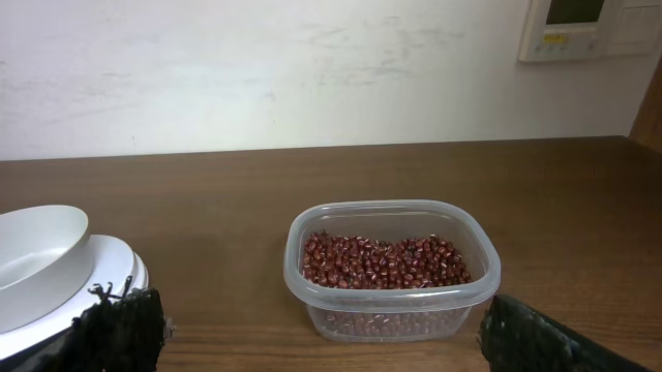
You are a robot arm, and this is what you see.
Q1. How much farther forward along the gripper's axis is the white bowl seen at (39, 275) than the fingertips? Measure in cm.
A1. About 12.2cm.

Q2. Check whether the white bowl seen at (39, 275) lies right of the TCP.
A2. Nope.

